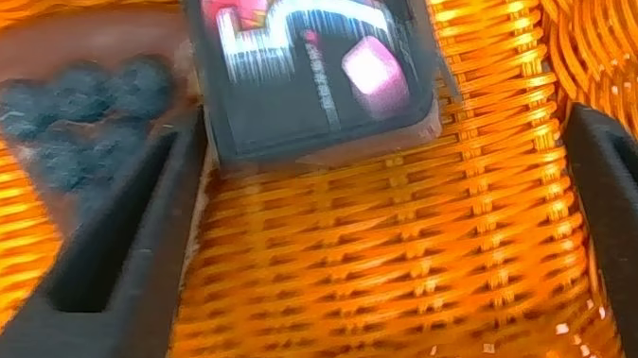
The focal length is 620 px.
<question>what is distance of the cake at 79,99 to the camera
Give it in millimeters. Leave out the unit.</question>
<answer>172</answer>
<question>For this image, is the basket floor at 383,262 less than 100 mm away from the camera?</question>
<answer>nope</answer>
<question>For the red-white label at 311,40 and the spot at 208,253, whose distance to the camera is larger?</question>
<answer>spot at 208,253</answer>
